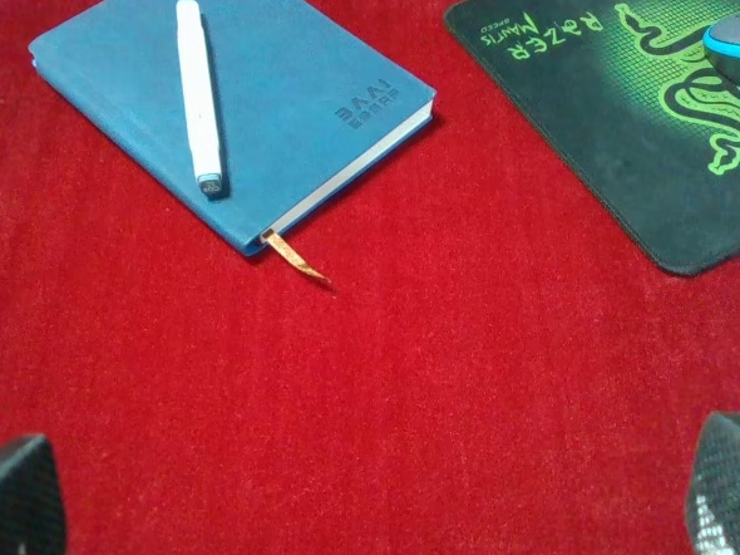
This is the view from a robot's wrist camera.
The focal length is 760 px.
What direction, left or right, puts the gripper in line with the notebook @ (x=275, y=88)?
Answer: left
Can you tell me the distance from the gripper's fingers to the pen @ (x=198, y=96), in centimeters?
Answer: 36.0 centimetres
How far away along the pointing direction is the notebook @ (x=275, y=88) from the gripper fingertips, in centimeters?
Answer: 36.7 centimetres
